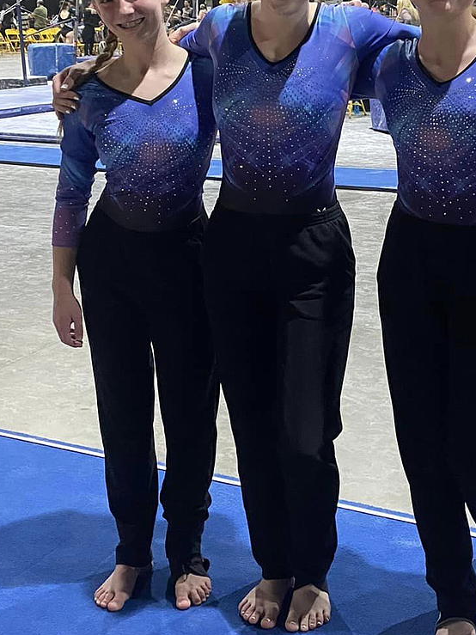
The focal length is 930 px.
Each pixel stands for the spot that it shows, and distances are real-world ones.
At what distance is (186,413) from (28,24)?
22912mm

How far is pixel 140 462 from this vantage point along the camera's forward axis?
215 centimetres

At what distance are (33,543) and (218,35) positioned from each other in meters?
1.34

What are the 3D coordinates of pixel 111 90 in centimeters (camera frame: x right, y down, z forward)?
(-27, -48, 195)

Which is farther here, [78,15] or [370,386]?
[78,15]

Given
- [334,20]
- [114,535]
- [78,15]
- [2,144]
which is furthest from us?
[78,15]

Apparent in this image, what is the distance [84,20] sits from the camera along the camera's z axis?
16.5 m

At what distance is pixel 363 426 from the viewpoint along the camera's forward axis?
10.2 feet

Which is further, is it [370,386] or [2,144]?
[2,144]

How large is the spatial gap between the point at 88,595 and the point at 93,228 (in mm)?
828

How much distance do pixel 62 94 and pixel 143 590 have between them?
1.12 m

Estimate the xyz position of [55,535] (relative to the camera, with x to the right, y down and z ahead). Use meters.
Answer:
(-0.45, 0.53, 2.49)

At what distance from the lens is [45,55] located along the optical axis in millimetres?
15451

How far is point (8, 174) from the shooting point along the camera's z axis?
25.4ft

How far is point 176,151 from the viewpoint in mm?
1928

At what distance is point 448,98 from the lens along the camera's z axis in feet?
5.56

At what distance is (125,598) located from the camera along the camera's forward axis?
2.21 m

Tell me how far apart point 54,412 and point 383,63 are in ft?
6.30

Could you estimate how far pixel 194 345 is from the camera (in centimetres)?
203

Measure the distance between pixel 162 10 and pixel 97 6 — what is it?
14cm

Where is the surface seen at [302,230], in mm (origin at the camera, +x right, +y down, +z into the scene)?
(127, -171, 1834)

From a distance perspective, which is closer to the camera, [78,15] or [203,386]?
[203,386]

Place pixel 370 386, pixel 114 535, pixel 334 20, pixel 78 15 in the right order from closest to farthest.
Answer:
pixel 334 20
pixel 114 535
pixel 370 386
pixel 78 15
